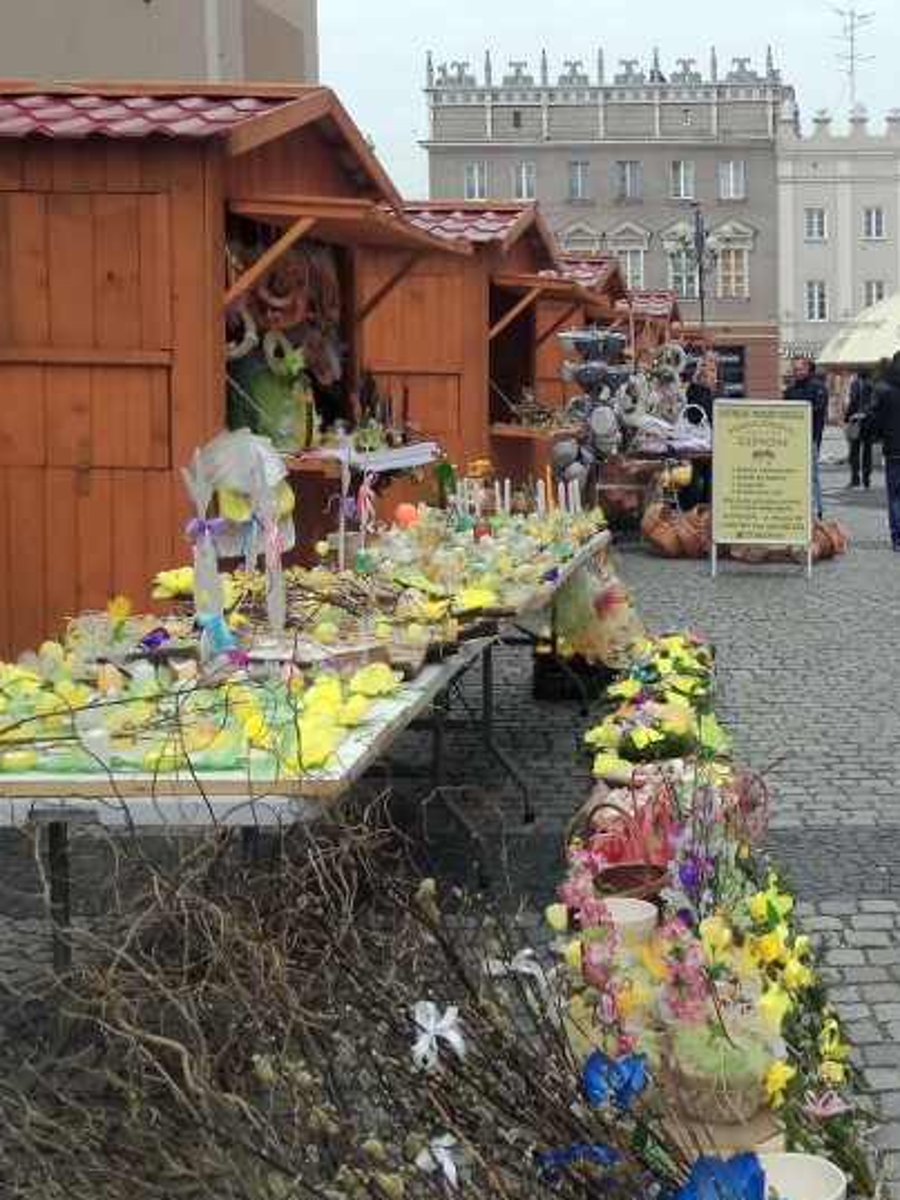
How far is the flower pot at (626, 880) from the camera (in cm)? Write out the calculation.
Edges: (594, 877), (668, 884)
True size ≈ 20.8 cm
Apparent size = √((668 - 594)² + (884 - 877)²) = 74 px
Focal length ≈ 1960 px
Distance from the camera = focal length × true size / apparent size = 1960 × 20.8 / 74 = 550.9 cm
